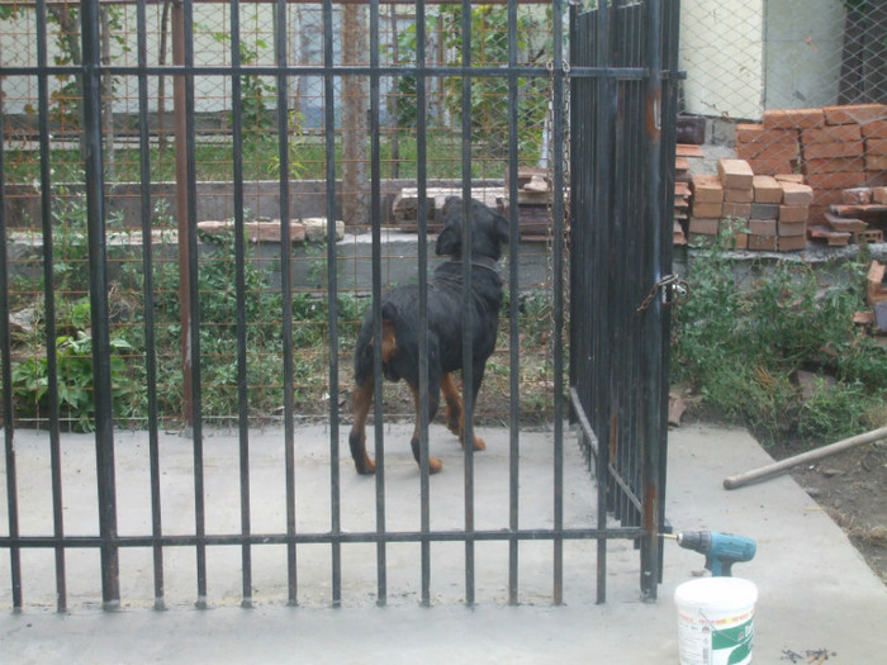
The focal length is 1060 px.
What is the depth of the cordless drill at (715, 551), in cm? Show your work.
Edge pixels: (662, 536), (756, 551)
True size ~ 35.5 cm
Size in pixels = sqrt((756 - 662)**2 + (551 - 536)**2) = 95 px
Depth = focal length * true size / size in pixels = 1060 * 35.5 / 95 = 396.1 cm
